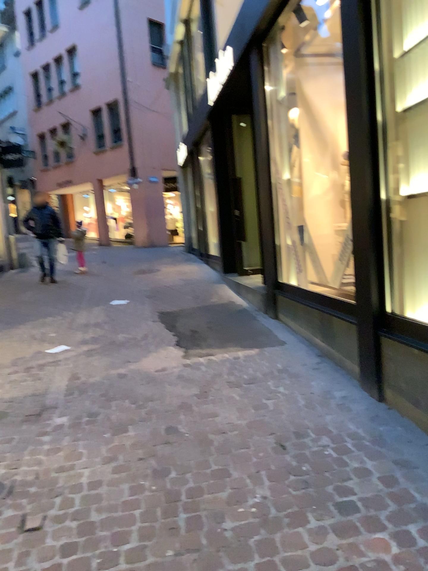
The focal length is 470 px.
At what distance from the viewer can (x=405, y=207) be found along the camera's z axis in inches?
109

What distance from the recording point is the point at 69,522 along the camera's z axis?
6.62ft

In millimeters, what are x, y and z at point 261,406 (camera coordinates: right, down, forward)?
(305, 809, 3010)

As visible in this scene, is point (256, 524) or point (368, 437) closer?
point (256, 524)

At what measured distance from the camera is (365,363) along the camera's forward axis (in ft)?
9.47

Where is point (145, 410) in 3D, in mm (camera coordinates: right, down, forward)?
(-450, 866, 3113)

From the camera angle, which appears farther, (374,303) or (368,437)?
(374,303)

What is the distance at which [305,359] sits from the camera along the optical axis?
3.87 meters

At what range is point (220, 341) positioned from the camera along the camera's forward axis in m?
4.45

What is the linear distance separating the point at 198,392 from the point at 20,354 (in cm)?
235

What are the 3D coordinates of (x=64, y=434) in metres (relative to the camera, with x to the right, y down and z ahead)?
(-0.90, 0.95, 2.87)

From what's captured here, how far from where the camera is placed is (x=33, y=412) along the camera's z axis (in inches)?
128

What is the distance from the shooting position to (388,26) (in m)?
2.80

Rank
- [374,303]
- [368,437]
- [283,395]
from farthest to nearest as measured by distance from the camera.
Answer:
[283,395]
[374,303]
[368,437]

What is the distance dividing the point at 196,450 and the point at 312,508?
2.53 ft

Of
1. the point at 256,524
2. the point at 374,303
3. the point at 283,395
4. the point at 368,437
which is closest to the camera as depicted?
the point at 256,524

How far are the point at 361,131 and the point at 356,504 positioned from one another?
2.00m

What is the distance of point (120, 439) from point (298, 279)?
8.19ft

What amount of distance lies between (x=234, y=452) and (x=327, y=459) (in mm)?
481

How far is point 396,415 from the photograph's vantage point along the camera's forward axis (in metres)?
2.75

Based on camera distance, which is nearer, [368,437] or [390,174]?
[368,437]

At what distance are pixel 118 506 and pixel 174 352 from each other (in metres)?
2.23

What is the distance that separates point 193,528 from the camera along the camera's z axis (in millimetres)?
1909
